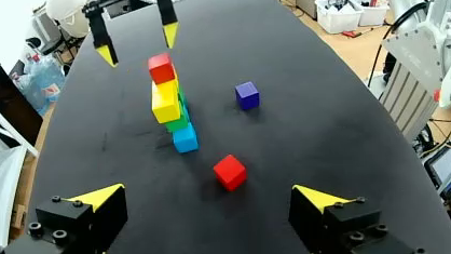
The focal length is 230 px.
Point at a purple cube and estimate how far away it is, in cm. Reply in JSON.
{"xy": [247, 94], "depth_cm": 35.6}
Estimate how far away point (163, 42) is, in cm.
58.6
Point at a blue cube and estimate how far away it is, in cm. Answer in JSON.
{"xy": [186, 141], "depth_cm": 32.2}
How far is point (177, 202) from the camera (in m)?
0.287
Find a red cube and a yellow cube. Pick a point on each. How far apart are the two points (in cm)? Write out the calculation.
Red cube: pixel (231, 173), depth ≈ 27.2 cm
Yellow cube: pixel (164, 94), depth ≈ 30.3 cm
Difference across the image ≈ 13.2 cm
Depth difference = 30.3 - 27.2 = 3.1 cm
Straight-line distance = √(difference across the image² + depth difference²) = √(13.2² + 3.1²) = 13.6 cm
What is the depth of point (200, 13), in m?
0.669
